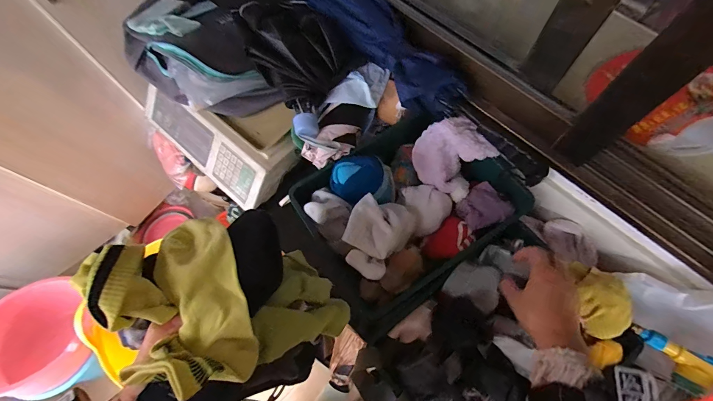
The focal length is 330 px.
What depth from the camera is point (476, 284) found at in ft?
1.470

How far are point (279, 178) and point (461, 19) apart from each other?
0.401m

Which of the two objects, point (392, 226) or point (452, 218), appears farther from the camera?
point (452, 218)

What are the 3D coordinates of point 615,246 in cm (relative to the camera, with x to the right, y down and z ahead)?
(39.1, 6.9, 49.8)

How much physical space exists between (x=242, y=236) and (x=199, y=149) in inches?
14.63

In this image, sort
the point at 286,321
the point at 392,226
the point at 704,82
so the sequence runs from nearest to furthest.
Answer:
the point at 286,321
the point at 392,226
the point at 704,82

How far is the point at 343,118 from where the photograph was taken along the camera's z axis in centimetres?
54.8

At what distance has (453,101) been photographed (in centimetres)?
49.8

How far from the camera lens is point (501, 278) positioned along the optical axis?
1.474 ft

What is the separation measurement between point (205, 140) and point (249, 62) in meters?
0.201

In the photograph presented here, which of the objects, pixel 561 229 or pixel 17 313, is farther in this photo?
pixel 17 313

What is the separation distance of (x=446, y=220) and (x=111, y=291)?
18.06 inches

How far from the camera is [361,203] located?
491 millimetres

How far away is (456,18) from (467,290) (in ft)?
1.384

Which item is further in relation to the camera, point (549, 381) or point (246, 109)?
point (246, 109)

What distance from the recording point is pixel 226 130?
561 millimetres

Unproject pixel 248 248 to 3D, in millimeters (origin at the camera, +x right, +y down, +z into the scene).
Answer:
(-115, 51, 353)

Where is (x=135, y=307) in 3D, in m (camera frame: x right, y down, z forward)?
(-0.188, 0.091, 0.280)

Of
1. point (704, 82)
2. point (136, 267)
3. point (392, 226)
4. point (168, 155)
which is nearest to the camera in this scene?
point (136, 267)

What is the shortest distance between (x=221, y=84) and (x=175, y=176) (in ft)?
2.188

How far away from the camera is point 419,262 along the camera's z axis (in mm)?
535

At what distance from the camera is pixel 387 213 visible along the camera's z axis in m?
0.496

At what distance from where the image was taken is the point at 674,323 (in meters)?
0.444
